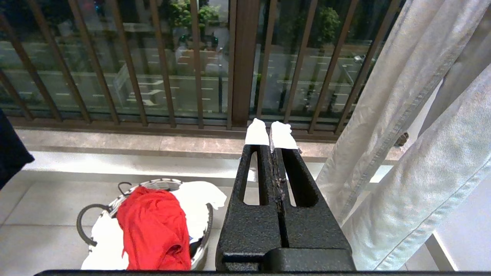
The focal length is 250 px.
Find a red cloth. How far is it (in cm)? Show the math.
Location: (150, 216)
Endpoints: (123, 230), (186, 227)
Size in the image = √((186 - 123)² + (230 - 227)²) = 63 px
Actual size ≈ 19.5 cm
Depth = focal length · actual size / size in the image = 250 · 19.5 / 63 = 77.4 cm
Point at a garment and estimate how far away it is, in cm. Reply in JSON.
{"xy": [16, 157], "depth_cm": 72.4}
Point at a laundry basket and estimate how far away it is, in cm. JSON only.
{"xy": [159, 184], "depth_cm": 97.3}
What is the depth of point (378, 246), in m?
0.456
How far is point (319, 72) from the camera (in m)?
1.027
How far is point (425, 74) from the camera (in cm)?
40.1
